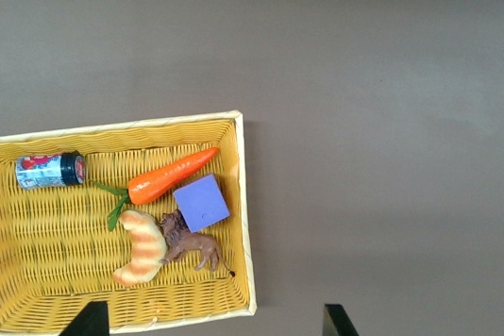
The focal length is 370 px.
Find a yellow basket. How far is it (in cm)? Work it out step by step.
Location: (45, 255)
Edge pixels: (93, 126), (116, 332)
Size in the image = √((116 − 93)² + (332 − 126)²) = 207 px
Physical size ≈ 29.0 cm
Distance = focal length × physical size ÷ size in the image = 370 × 29.0 ÷ 207 = 51.8 cm
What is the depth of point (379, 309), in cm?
59.8
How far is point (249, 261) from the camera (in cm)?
51.1
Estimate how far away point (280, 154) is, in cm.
56.4
